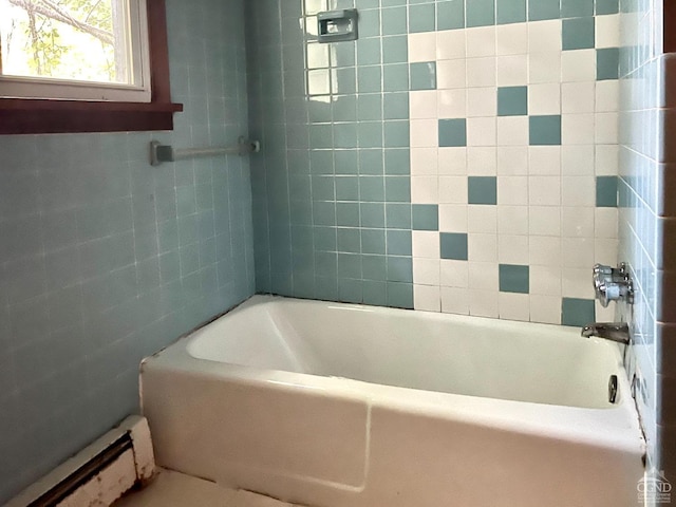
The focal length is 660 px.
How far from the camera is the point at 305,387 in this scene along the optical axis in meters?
1.79

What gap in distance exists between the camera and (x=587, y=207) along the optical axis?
2.12 m

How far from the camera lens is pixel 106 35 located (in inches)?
76.4

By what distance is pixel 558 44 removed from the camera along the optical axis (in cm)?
207

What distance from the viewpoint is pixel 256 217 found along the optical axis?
2631 mm

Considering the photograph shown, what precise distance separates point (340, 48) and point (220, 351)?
1.16m

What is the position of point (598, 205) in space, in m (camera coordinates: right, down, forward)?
(0.83, -0.15, 2.11)

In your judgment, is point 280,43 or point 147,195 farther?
point 280,43

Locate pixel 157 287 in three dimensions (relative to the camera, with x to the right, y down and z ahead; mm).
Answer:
(-577, 110, 2107)

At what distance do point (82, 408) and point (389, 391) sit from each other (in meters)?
0.84

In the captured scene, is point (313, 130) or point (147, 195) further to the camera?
point (313, 130)

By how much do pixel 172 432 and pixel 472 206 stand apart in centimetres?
122

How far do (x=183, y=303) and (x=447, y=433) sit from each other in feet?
3.43

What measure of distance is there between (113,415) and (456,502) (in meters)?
1.01

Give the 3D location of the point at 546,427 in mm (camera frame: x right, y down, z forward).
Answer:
(486, 404, 1532)

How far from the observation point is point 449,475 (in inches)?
64.4

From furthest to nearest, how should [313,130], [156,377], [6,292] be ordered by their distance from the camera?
[313,130], [156,377], [6,292]

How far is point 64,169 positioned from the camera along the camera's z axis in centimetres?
172

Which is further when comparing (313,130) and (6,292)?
(313,130)

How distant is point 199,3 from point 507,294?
4.78 feet

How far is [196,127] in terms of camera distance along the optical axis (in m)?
2.28

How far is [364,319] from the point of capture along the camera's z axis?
2436 mm

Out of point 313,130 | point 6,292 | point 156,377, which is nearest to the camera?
point 6,292
